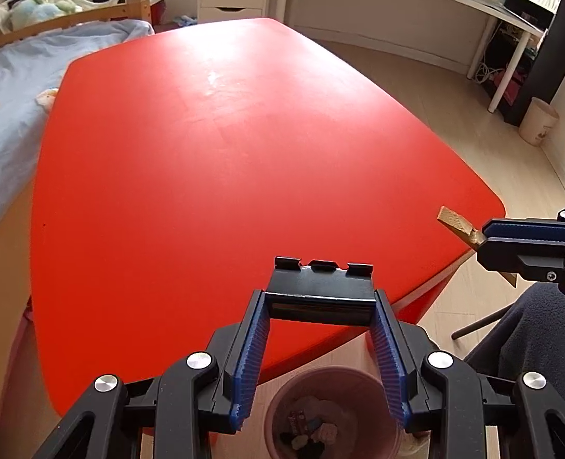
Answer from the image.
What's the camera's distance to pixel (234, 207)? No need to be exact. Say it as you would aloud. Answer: three hundred four millimetres
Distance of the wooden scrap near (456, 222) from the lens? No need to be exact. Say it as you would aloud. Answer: one hundred forty-two millimetres
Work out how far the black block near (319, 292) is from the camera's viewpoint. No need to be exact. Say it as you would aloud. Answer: one hundred thirteen millimetres
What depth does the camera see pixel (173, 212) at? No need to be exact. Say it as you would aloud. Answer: two hundred ninety-six millimetres
